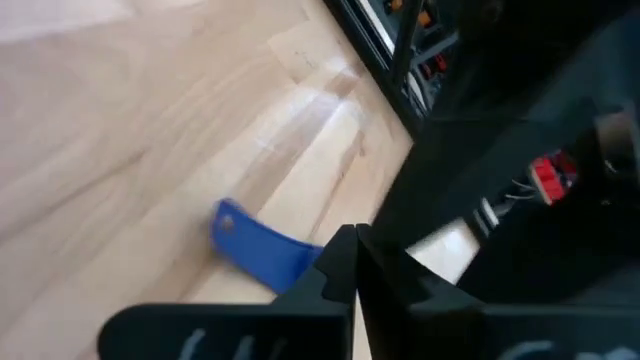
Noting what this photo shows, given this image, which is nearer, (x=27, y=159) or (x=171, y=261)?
(x=27, y=159)

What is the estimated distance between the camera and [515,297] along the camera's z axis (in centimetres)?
7.9

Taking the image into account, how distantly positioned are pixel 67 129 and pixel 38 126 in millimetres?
10

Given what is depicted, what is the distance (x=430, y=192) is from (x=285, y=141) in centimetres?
19.6

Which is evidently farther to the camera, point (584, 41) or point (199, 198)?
point (199, 198)

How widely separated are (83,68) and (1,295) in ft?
0.35

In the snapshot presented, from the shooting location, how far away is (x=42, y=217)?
0.417 ft

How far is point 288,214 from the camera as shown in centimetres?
23.2

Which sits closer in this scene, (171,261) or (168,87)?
(171,261)

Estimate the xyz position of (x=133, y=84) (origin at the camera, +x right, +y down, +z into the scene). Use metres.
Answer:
(-0.104, -0.054, 0.178)

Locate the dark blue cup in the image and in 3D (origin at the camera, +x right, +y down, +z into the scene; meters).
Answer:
(255, 248), at (-0.039, 0.039, 0.192)

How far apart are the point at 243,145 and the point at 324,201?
0.272 feet

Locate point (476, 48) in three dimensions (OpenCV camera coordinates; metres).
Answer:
(0.041, -0.035, 0.085)

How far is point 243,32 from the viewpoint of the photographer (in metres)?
0.27

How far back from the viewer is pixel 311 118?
30.1cm

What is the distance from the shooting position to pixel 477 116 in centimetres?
7.3

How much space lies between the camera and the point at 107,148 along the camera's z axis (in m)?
0.15

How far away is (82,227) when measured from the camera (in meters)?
0.14
